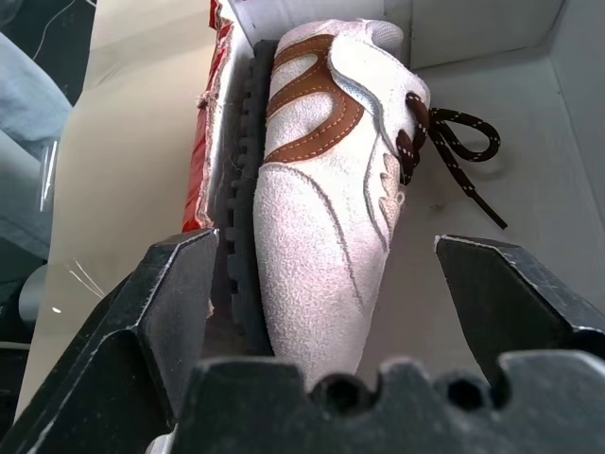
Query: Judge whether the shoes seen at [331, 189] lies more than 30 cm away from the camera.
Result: no
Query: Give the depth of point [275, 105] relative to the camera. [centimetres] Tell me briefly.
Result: From the lens, point [275, 105] is about 13.8 cm away.
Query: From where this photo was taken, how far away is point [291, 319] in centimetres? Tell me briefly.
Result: Along the camera's viewing axis, point [291, 319] is 9.8 cm out.
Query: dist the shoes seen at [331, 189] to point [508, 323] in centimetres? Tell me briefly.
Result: As the crow flies, the shoes seen at [331, 189] to point [508, 323] is 6.1 cm.
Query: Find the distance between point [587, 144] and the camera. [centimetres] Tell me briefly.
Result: The z-distance from the camera to point [587, 144] is 16.2 cm.
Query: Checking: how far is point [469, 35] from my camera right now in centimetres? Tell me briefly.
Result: Measured from the camera, point [469, 35] is 18.4 cm away.
